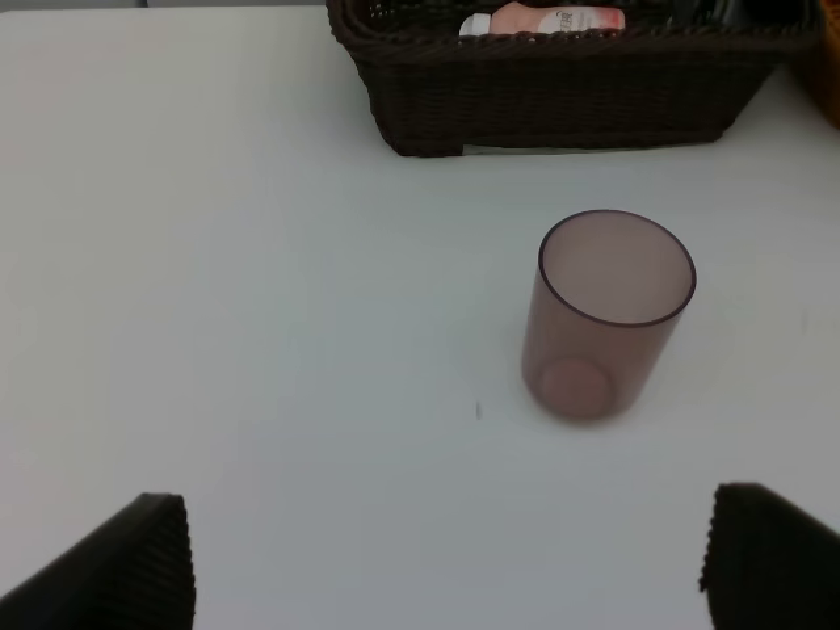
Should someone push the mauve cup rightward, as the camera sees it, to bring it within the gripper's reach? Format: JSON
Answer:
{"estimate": "no"}
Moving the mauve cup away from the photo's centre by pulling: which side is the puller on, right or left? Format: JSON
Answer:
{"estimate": "right"}
